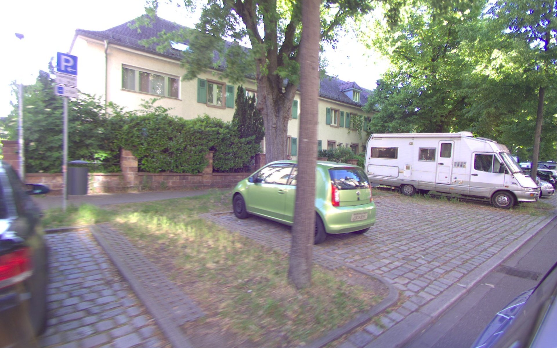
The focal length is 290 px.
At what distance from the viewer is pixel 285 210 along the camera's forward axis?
5707 millimetres

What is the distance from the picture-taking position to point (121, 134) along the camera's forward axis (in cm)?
1054

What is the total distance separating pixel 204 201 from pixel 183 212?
163 centimetres

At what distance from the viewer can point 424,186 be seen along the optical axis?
43.0 feet

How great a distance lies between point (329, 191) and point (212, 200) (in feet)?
14.9

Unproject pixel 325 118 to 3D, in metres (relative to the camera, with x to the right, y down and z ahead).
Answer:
(4.26, -4.22, 24.08)

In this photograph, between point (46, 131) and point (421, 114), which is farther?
point (421, 114)

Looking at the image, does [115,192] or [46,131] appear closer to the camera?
[46,131]

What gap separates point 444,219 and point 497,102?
8.74m

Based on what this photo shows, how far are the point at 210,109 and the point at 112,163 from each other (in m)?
7.32

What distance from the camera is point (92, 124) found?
410 inches

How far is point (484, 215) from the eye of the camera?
348 inches

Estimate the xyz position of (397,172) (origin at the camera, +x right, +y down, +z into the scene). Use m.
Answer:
(5.95, 0.11, 13.98)

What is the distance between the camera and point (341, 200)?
5068 mm

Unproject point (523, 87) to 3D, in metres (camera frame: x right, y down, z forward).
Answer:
(11.01, -3.54, 12.73)

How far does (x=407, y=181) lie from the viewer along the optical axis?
14008 mm

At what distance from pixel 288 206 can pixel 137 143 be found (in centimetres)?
756

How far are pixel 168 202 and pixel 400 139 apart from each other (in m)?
11.3

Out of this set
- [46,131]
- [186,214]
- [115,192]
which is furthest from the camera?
[115,192]

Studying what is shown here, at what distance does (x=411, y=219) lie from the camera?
7.64m

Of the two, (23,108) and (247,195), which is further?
(23,108)

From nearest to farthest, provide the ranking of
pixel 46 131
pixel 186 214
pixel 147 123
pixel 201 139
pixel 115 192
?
pixel 186 214 < pixel 46 131 < pixel 115 192 < pixel 147 123 < pixel 201 139

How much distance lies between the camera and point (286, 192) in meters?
5.69
